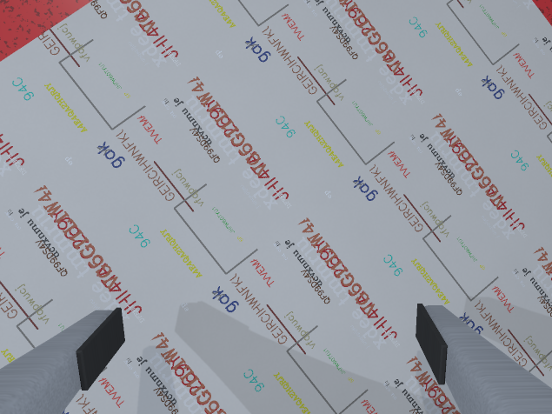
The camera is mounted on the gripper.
Euclidean distance to the point at <76, 141> from fingertips ... 0.09 metres
sideways and up-down gripper shift to the point at <14, 275> ... 0.08 metres to the left, 0.01 metres up
the sheet of paper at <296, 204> approach depth from the jaw tips ... 0.03 metres
gripper advance to level with the point at <14, 275> ... 0.02 metres
